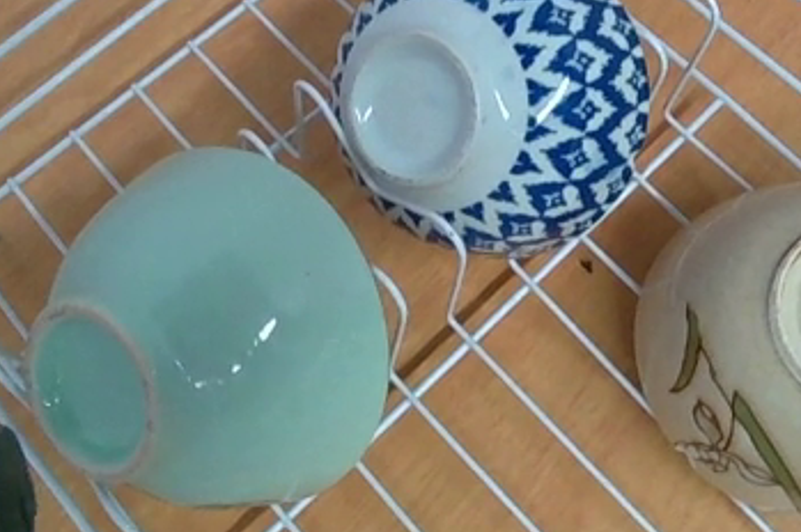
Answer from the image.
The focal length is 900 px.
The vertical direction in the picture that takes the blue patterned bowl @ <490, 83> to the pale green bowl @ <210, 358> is down.
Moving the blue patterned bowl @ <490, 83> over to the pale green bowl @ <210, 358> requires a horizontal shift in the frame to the left.
